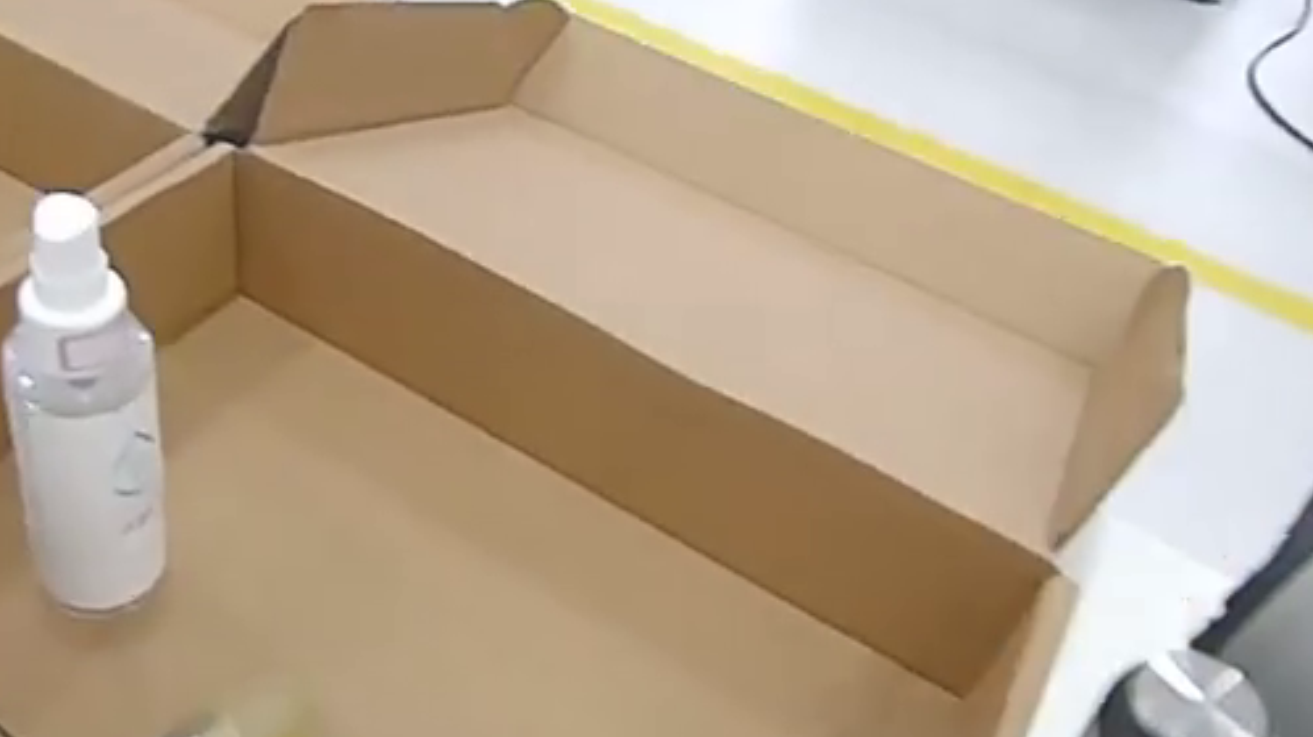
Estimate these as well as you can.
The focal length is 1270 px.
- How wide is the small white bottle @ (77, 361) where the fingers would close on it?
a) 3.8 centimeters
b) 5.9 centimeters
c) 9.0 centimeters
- a
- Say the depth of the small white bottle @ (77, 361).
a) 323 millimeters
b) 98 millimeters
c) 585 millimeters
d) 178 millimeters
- a
